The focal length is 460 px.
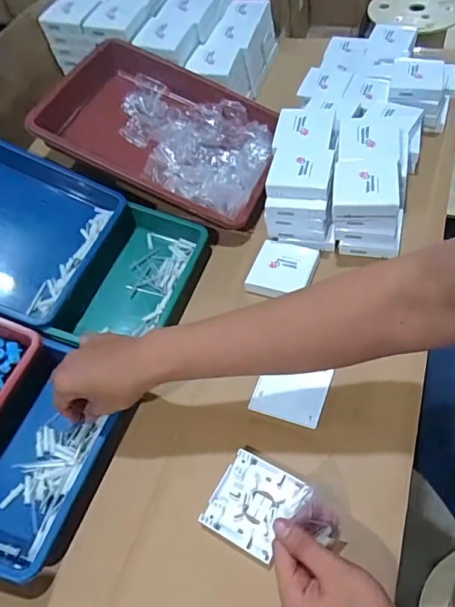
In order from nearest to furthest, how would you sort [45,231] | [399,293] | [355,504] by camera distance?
1. [399,293]
2. [355,504]
3. [45,231]

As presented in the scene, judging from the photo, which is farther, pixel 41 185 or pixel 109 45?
pixel 109 45

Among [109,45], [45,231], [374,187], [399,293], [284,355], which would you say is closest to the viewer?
[399,293]

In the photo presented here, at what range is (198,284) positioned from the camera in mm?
727

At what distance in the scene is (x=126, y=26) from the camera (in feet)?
2.610

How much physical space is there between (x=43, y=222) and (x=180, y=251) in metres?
0.199

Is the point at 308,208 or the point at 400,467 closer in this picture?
the point at 400,467

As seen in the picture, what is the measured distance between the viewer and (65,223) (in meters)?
0.715

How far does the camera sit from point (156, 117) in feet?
2.595

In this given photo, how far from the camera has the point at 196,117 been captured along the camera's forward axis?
80.6 cm

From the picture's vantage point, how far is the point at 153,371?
1.531ft

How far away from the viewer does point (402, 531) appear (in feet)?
1.493

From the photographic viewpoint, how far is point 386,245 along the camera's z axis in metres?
0.642

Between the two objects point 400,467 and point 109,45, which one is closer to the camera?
point 400,467

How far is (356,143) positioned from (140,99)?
38.0 cm

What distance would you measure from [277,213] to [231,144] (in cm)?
21.5

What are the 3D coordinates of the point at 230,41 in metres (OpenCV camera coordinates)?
(0.011, -0.475, 0.847)

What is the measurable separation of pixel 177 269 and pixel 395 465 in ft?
1.304

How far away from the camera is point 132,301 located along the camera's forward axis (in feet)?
2.204

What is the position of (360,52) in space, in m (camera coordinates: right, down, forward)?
(0.269, -0.502, 0.905)

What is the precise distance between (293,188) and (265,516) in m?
0.412

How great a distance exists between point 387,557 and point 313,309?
266 mm

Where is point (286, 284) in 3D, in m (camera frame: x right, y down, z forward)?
(0.085, -0.027, 0.642)
